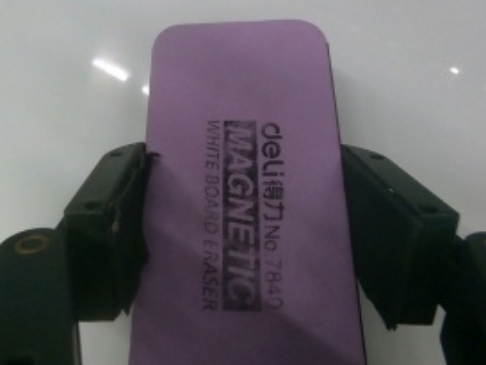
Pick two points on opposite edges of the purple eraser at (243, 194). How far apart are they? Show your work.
True size ≈ 4.2 cm
Endpoints: (146, 194), (342, 194)
Apparent size = 342 - 146 = 196 px
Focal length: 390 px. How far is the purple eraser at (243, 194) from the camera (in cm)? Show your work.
Distance = focal length × true size / apparent size = 390 × 4.2 / 196 = 8.4 cm
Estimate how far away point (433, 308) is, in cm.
7.0
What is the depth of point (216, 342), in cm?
7.5
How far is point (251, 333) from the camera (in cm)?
7.5
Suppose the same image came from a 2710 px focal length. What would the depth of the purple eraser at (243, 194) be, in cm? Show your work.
Distance = focal length × true size / apparent size = 2710 × 4.2 / 196 = 58.1 cm
